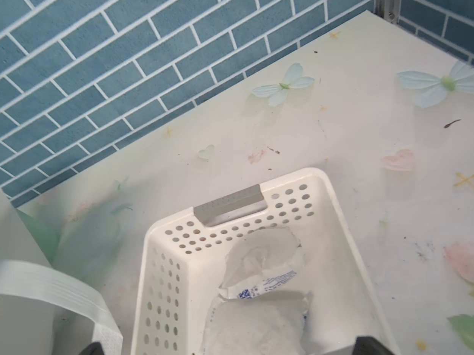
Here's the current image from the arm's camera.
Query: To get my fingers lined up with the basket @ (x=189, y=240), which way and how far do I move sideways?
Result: Left 48 mm.
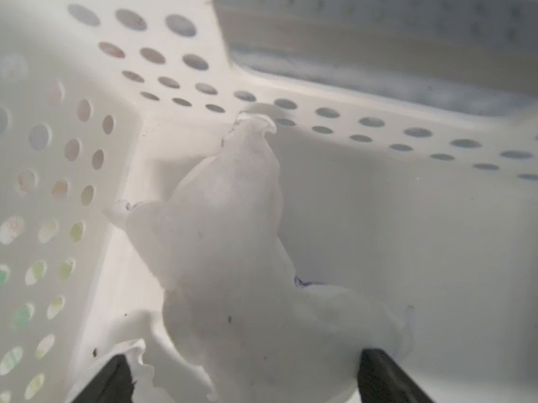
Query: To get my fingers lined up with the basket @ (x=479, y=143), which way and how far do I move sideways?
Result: Right 80 mm.
